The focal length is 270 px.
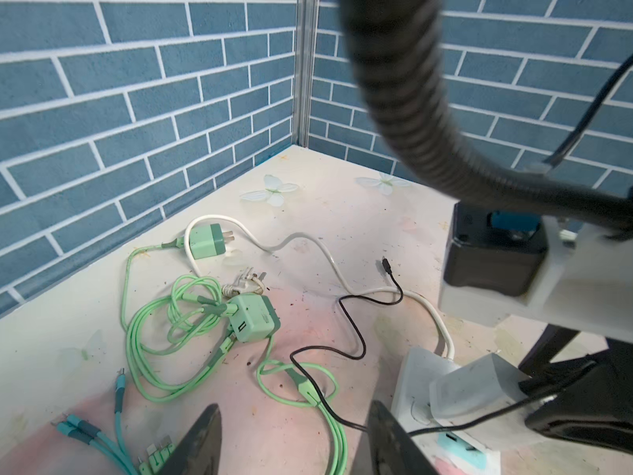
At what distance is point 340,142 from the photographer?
0.713 metres

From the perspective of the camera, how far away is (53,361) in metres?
0.239

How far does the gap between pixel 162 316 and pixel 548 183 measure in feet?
1.118

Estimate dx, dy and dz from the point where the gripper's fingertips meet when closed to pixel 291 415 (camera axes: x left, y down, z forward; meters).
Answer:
(0.014, 0.095, 0.144)

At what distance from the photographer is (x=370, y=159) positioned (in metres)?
0.696

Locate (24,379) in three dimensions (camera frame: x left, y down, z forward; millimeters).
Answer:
(286, 128, 223)

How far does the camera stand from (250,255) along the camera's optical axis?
15.04 inches

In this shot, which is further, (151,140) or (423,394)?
(151,140)

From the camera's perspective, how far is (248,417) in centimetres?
22.7

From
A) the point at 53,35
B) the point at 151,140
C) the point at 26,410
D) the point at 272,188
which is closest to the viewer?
the point at 26,410

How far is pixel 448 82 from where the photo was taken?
1.806 ft

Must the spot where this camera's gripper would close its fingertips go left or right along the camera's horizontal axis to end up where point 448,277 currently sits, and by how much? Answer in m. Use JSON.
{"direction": "right", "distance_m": 0.068}

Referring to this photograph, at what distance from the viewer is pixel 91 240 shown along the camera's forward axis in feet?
1.178

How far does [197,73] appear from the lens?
430 mm

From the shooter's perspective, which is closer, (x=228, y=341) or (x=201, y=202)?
(x=228, y=341)

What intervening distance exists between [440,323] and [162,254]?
0.380 metres

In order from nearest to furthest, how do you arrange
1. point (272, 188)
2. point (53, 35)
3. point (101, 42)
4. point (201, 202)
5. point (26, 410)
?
point (26, 410)
point (53, 35)
point (101, 42)
point (201, 202)
point (272, 188)

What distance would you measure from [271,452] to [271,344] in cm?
9.3

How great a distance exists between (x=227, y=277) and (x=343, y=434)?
0.721 ft

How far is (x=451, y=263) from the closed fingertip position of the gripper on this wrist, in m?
0.088

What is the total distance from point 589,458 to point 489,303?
254 mm

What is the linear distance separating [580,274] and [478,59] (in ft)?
1.746

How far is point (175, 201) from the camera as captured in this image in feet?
1.546

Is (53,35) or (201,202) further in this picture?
(201,202)

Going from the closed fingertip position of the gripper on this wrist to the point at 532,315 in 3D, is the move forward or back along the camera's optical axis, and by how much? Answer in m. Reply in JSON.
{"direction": "forward", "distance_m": 0.027}

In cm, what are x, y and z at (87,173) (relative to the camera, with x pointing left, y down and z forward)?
(30.3, -7.9, 33.1)

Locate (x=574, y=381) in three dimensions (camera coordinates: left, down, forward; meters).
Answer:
(-0.134, 0.070, 0.147)
